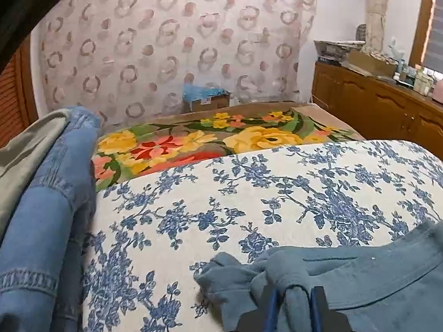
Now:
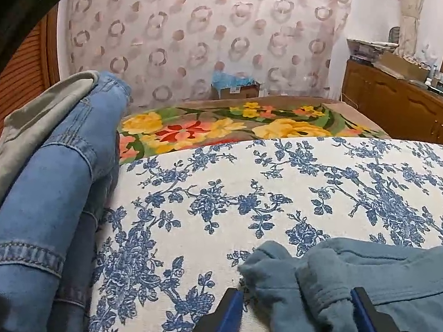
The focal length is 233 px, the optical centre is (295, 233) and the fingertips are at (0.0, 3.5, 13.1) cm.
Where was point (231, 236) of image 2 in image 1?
[192, 250]
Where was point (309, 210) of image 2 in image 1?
[260, 221]
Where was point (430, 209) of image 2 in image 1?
[381, 207]
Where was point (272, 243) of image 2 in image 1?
[223, 254]
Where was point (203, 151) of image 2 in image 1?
[169, 174]
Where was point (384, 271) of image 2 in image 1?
[328, 273]
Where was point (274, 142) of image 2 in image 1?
[232, 159]
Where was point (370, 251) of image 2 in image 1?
[315, 255]
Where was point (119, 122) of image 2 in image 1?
[94, 149]
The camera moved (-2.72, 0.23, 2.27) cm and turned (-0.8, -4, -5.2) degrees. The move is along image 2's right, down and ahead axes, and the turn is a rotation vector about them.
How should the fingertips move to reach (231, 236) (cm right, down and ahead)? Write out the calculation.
Same point in image 1: (192, 250)
Lens distortion: too large to triangulate
Estimated depth ≈ 16.2 cm
Right of the camera ≈ -4.6 cm
Down from the camera ≈ 0.2 cm
From the fingertips = (right, down, depth) − fingertips = (-4.6, 0.2, 16.2) − (0.0, 3.5, 13.1) = (-4.6, -3.3, 3.1) cm
Would the fingertips close on that exact spot? no
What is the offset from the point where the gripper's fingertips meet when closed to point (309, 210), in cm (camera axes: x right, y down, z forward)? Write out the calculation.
Same point in image 1: (260, 221)
Lens distortion: small
Corrected for the turn = (260, 221) rotated by (0.8, 4, 5.2) degrees = (278, 215)
Shift in x = 278 − 309 = -31 px
Pixels from centre = 278 − 295 = -17 px
Depth = (focal length × move right − pixels from centre × move ahead) ÷ shift = (233 × (-2.72) − (-17) × 2.27) ÷ (-31) = (-633.76 − (-38.59)) ÷ (-31) = -595.17 ÷ (-31) = 19.2 cm
Right of the camera = (x − centre x) × depth ÷ focal length = (309 − 295) × 19.2 ÷ 233 = 1.2 cm
Down from the camera = (y − centre y) × depth ÷ focal length = (210 − 233) × 19.2 ÷ 233 = -1.9 cm
From the fingertips = (right, down, depth) − fingertips = (1.2, -1.9, 19.2) − (0.0, 3.5, 13.1) = (1.2, -5.4, 6.1) cm
Would the fingertips close on that exact spot? no
